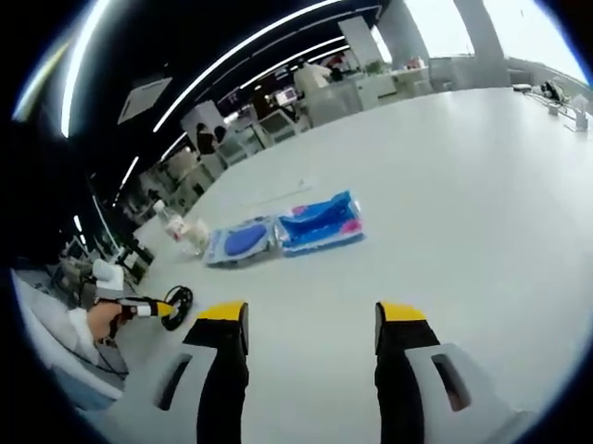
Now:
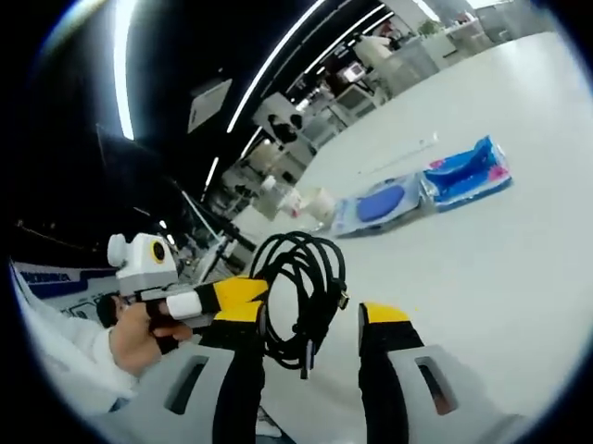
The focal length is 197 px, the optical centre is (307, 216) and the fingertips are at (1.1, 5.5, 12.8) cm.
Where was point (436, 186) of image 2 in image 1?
[288, 232]
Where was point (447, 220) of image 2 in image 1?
[289, 265]
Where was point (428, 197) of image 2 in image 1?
[277, 242]
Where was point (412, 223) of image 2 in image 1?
[263, 263]
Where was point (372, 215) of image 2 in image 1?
[234, 250]
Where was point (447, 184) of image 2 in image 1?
[300, 231]
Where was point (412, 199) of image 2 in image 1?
[266, 241]
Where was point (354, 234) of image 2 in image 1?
[218, 265]
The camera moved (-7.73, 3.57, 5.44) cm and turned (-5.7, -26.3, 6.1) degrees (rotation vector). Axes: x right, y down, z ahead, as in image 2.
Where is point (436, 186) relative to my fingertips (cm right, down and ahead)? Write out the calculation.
Match in image 1: (288, 232)
Lens distortion: too large to triangulate
Estimated depth ~ 24.5 cm
Right of the camera ~ 19.3 cm
Down from the camera ~ -4.5 cm
Offset = (right, down, depth) - fingertips = (19.3, -4.5, 24.5) - (1.1, 5.5, 12.8) = (18.2, -10.0, 11.7) cm
Between the fingers? no
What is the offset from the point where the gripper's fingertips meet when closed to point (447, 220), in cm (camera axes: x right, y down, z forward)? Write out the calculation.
Match in image 1: (289, 265)
Lens distortion: too large to triangulate
Estimated depth ~ 21.6 cm
Right of the camera ~ 18.8 cm
Down from the camera ~ 0.6 cm
Offset = (right, down, depth) - fingertips = (18.8, 0.6, 21.6) - (1.1, 5.5, 12.8) = (17.7, -4.9, 8.8) cm
Between the fingers? no
